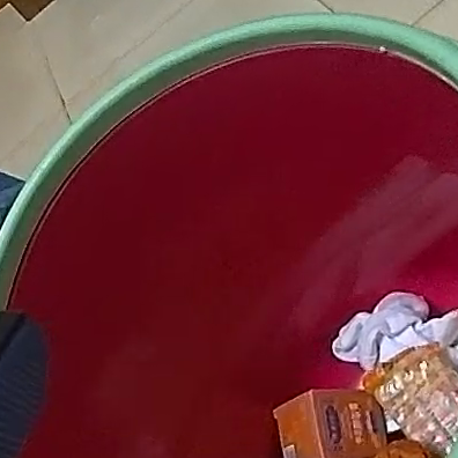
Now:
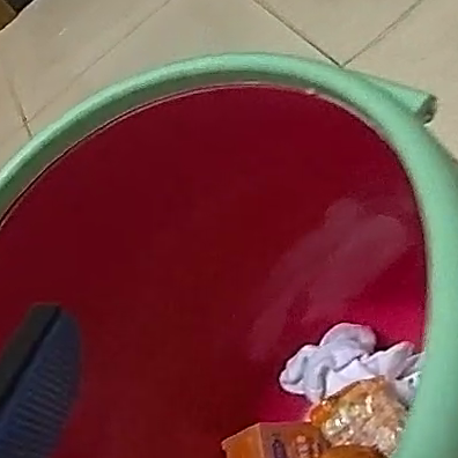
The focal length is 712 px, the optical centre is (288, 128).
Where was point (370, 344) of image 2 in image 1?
[424, 311]
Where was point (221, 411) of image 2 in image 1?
[269, 380]
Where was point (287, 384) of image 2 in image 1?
[339, 352]
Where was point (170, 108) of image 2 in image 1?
[238, 68]
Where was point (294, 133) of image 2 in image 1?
[362, 92]
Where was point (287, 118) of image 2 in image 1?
[356, 77]
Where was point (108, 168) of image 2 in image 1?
[173, 129]
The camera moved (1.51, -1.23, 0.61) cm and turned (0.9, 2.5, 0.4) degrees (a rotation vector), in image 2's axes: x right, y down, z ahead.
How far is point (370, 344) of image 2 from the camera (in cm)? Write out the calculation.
In image 1: (424, 311)
Lens distortion: too large to triangulate
Depth: about 41.1 cm
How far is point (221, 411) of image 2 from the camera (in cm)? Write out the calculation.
In image 1: (269, 380)
Lens distortion: too large to triangulate
Depth: about 41.2 cm
